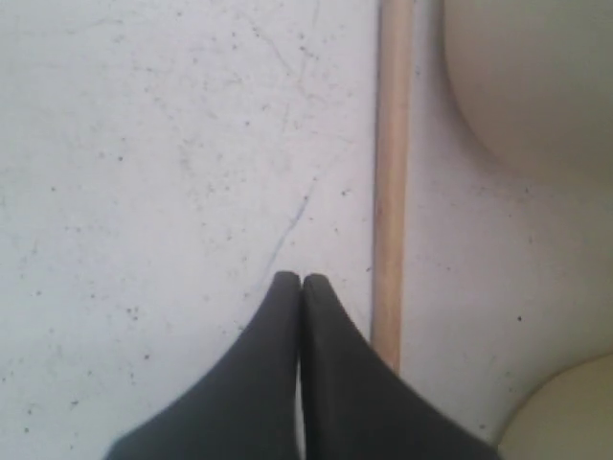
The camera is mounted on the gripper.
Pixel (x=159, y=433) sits 65 mm from the camera.
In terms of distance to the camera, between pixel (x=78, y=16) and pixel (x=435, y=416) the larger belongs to pixel (x=78, y=16).
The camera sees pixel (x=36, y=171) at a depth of 117 mm.
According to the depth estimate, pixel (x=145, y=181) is 125 mm from the camera.
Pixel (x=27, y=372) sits 118 mm from the camera.
